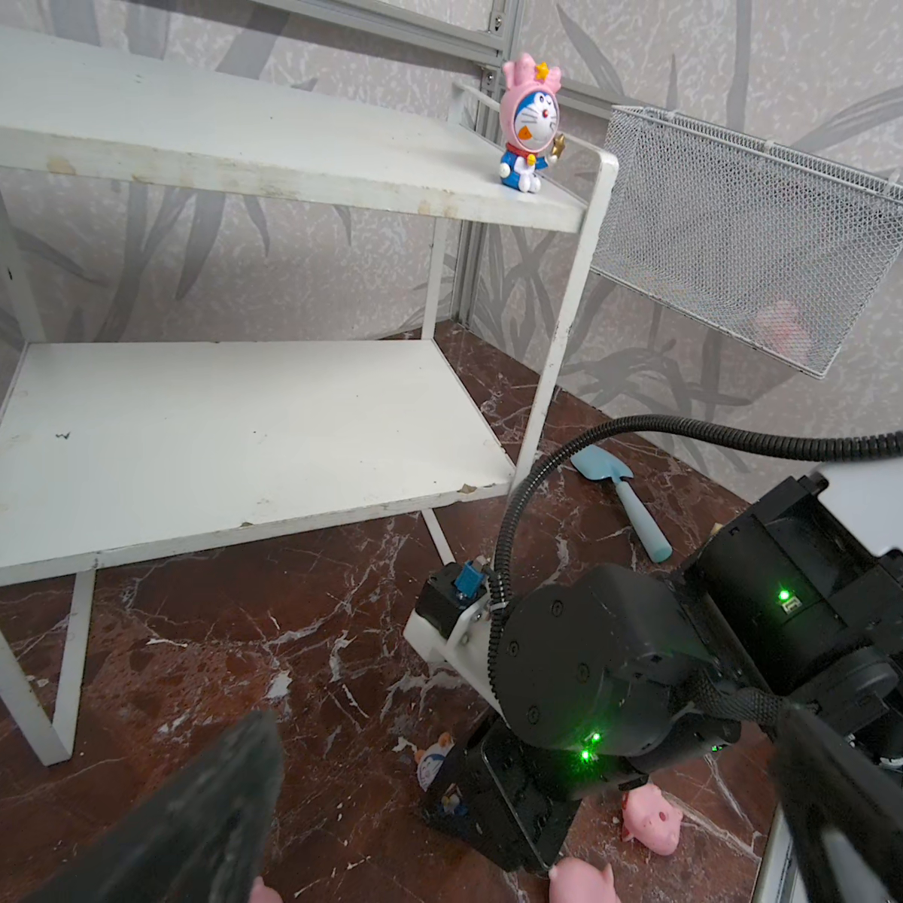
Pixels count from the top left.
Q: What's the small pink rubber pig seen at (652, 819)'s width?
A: 41mm.
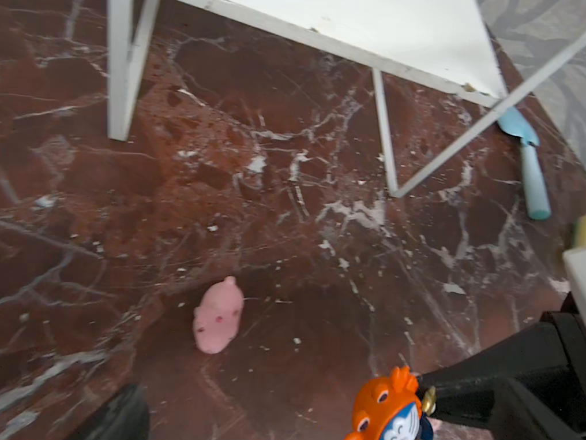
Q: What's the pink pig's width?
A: 32mm.
